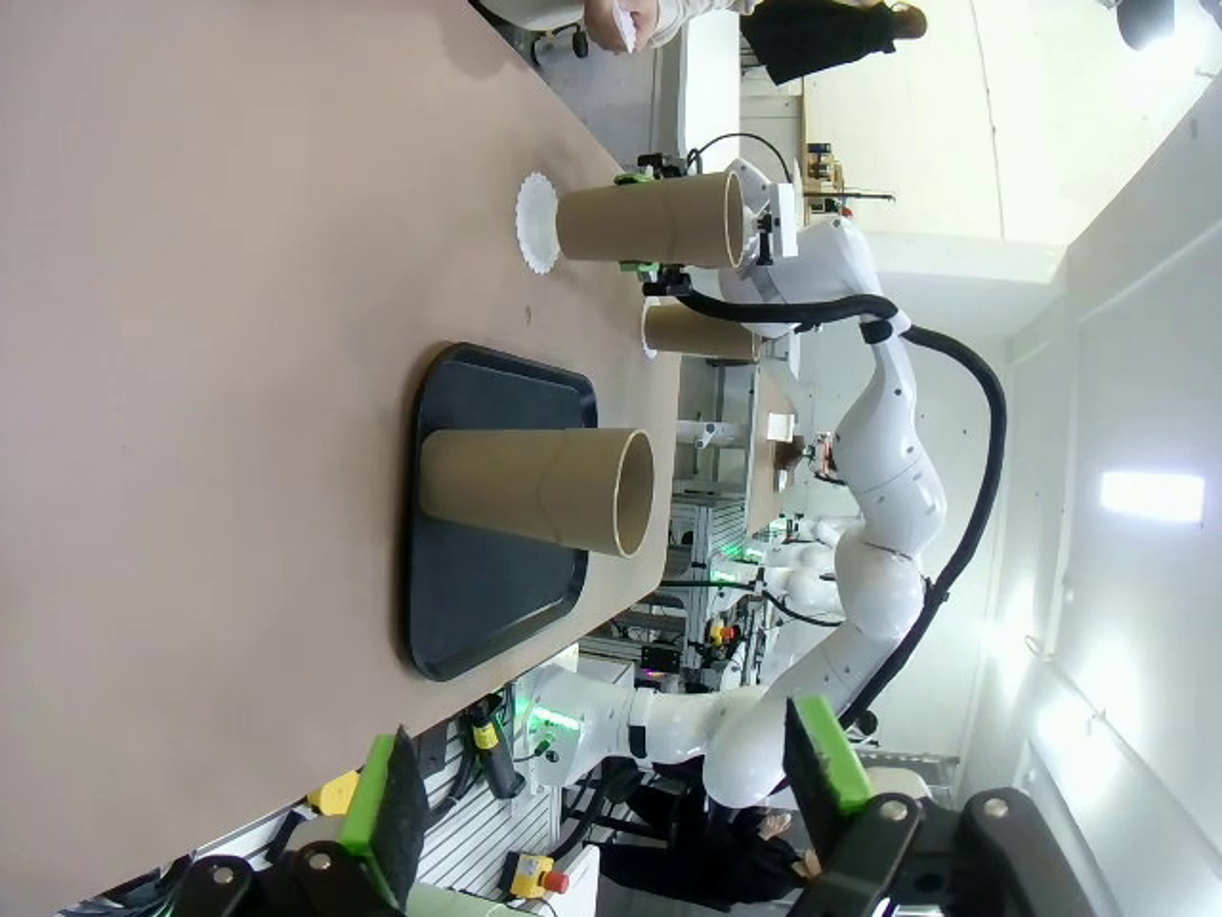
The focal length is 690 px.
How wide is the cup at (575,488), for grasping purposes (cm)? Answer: Best guess: 7.1 centimeters.
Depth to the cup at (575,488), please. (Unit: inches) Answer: Somewhere near 16.8 inches.
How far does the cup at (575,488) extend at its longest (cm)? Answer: Around 16.7 centimeters long.
